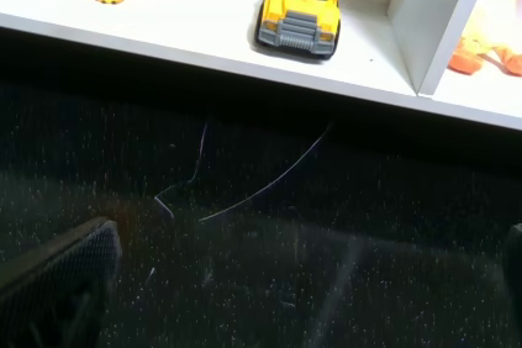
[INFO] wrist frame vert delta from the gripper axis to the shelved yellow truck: Up 24 millimeters.
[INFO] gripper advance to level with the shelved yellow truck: 217 millimeters.
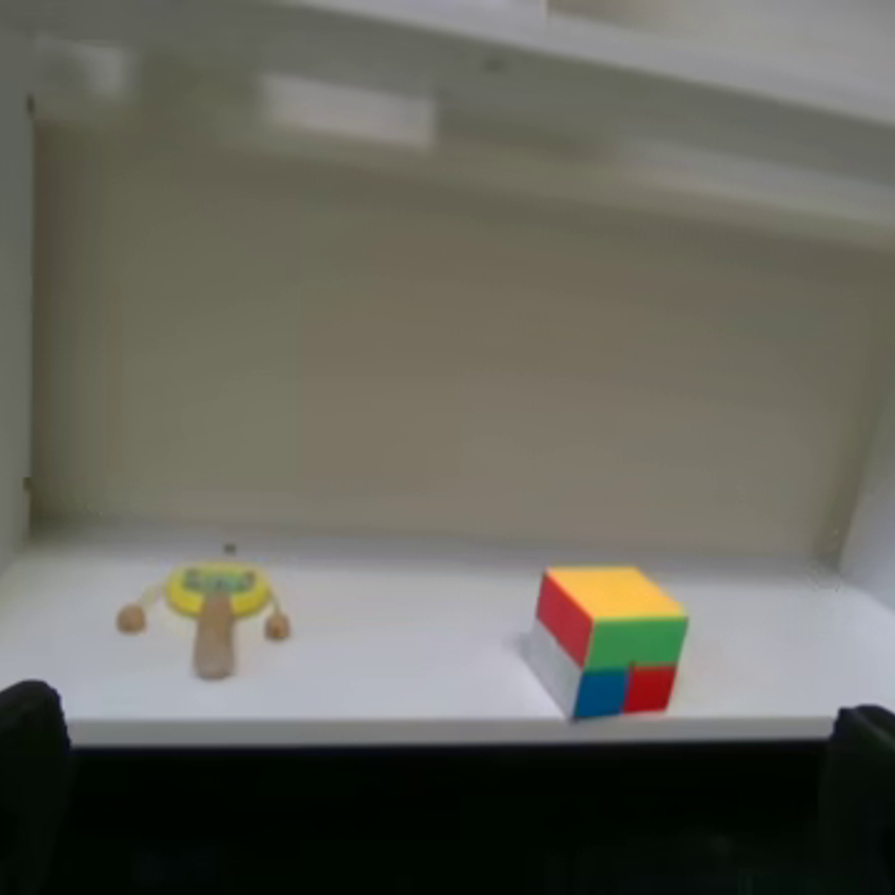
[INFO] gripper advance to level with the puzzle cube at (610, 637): 199 millimeters.
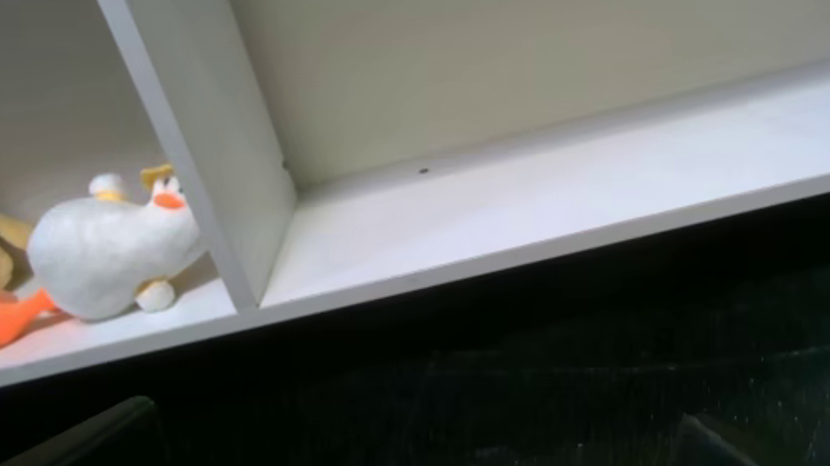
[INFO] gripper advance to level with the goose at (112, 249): 205 millimeters.
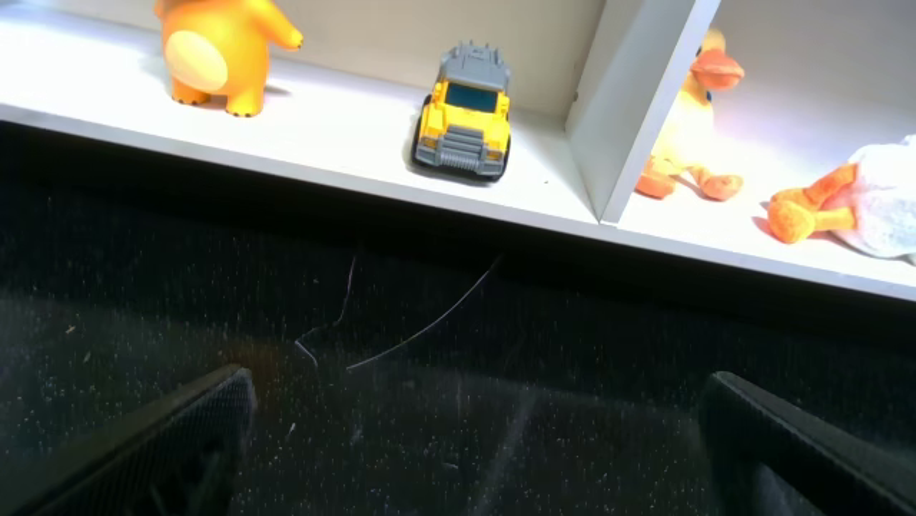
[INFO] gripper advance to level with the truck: 223 millimeters.
